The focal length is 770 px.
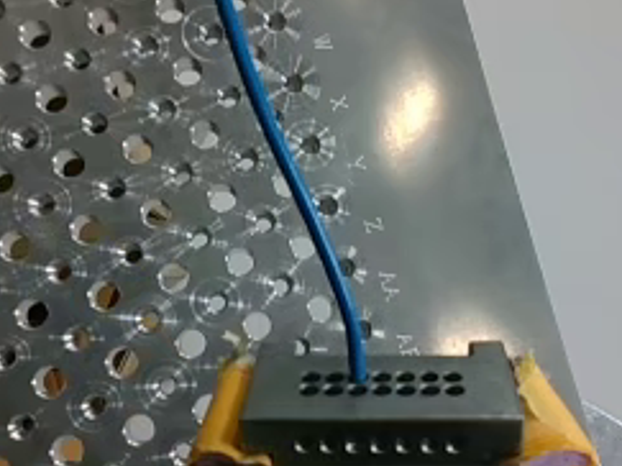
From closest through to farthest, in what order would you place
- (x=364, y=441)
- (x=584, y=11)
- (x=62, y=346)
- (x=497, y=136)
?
(x=364, y=441), (x=62, y=346), (x=497, y=136), (x=584, y=11)

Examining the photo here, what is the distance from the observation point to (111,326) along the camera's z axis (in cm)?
22.8

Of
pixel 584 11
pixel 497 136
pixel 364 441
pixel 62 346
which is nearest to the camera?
pixel 364 441

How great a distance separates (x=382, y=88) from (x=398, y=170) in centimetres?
2.7

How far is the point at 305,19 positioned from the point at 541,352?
12.9cm

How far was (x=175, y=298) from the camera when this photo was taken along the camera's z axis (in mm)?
231

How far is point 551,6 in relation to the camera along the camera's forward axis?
0.901 feet

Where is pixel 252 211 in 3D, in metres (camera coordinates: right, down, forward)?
(-0.018, -0.007, 0.237)

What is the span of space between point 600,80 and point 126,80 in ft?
0.533

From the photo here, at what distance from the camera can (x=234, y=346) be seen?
230 mm

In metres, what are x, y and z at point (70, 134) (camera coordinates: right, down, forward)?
(-0.070, -0.029, 0.236)

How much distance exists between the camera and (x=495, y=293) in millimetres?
241

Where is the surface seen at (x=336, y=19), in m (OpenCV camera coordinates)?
(0.008, -0.068, 0.250)

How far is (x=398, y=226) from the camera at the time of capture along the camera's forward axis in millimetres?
241

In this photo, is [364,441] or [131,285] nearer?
[364,441]

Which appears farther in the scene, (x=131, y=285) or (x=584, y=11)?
(x=584, y=11)

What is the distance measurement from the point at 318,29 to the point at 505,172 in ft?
0.247

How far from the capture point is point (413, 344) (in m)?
0.236

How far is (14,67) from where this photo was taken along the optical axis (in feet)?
0.782

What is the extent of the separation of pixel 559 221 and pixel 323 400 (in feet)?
0.608

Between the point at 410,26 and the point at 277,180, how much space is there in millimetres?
68

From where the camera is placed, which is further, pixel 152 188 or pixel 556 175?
pixel 556 175

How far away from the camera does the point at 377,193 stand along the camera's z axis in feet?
0.796
